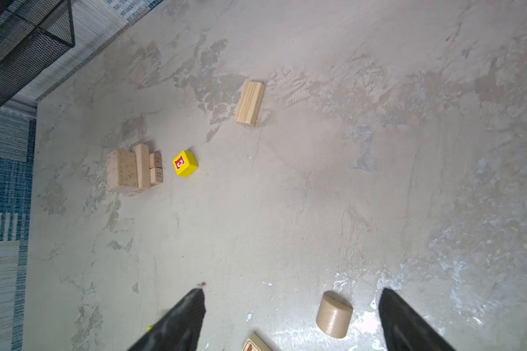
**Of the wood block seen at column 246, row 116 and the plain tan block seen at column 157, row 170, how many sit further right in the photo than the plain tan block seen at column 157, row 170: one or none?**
One.

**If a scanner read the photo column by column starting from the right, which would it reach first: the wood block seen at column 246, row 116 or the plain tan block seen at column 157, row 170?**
The wood block.

